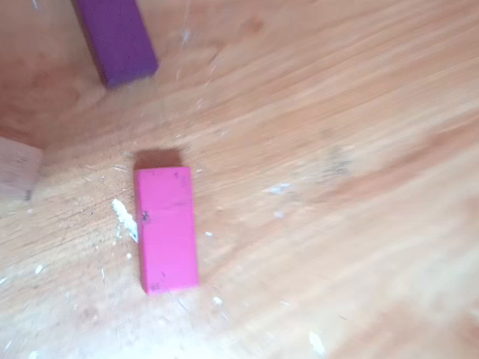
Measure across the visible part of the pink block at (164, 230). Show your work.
Physical size ~ 3.1 cm
Endpoints: (138, 232), (194, 228)
Size in the image = sqrt((194 - 138)**2 + (232 - 228)**2) = 56 px
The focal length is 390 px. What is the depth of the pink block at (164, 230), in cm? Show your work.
Distance = focal length * physical size / size in the image = 390 * 3.1 / 56 = 21.6 cm
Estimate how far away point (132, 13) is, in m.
0.206
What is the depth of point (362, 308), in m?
0.269
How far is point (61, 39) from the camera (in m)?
0.206
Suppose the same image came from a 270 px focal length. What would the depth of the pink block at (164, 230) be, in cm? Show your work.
Distance = focal length * physical size / size in the image = 270 * 3.1 / 56 = 14.9 cm
